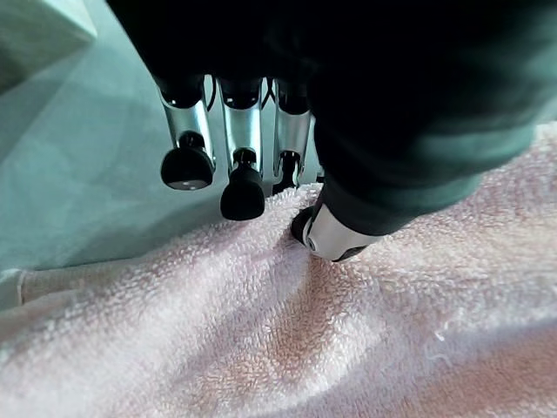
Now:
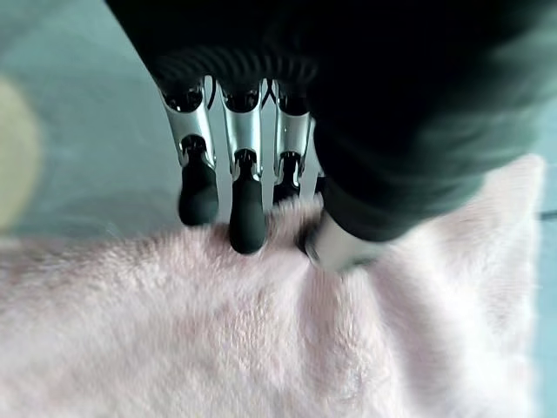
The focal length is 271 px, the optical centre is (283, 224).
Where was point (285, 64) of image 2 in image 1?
on the gripper
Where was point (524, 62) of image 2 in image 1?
on the gripper
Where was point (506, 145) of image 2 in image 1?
on the gripper
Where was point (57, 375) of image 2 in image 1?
out of view
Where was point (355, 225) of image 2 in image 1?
on the gripper
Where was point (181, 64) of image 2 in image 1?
on the gripper
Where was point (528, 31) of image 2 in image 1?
on the gripper
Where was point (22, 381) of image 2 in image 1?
out of view
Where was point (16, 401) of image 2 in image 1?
out of view
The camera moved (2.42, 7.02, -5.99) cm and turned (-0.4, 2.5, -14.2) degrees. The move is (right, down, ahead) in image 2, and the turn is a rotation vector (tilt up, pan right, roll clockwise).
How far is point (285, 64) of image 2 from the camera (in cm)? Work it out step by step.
Match in image 1: it moves with the camera, so can't triangulate
Estimated depth ~ 6.3 cm
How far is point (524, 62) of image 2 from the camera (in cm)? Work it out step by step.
Match in image 1: it moves with the camera, so can't triangulate
Estimated depth ~ 4.3 cm
